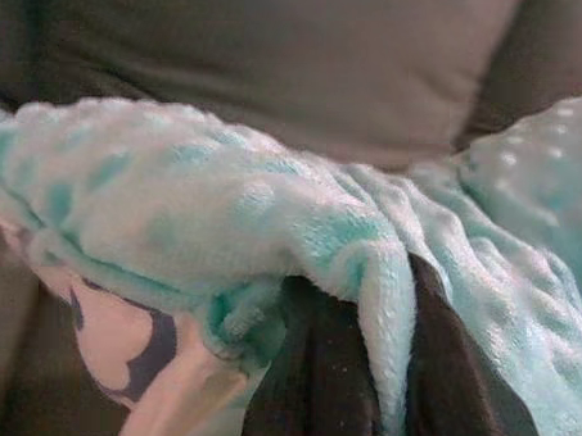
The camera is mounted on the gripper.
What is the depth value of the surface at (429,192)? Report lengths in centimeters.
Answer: 15.6 centimeters
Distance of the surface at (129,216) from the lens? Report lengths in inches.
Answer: 4.8 inches
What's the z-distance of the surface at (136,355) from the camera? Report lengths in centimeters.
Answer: 13.8 centimeters
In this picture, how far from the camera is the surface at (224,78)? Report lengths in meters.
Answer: 0.530 meters
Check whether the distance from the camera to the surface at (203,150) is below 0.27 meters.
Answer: Yes
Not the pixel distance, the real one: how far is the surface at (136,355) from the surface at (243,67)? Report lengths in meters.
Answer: 0.432 meters
